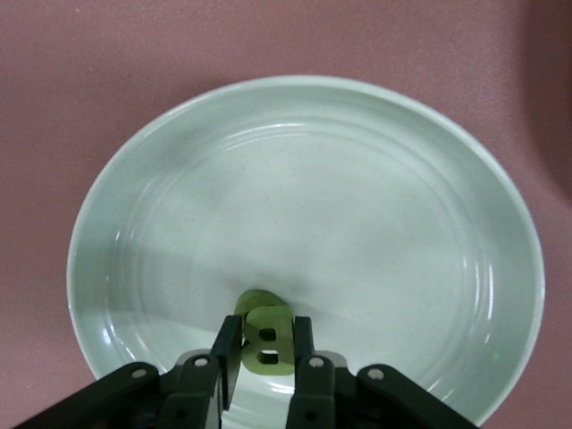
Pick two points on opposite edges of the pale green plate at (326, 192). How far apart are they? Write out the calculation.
Physical size ≈ 17.9 cm
Opposite edges: (81, 210), (542, 267)
Size in pixels = sqrt((542 - 81)^2 + (267 - 210)^2) = 465 px
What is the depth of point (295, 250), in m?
0.160
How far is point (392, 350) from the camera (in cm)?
17.6
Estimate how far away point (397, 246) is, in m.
0.157
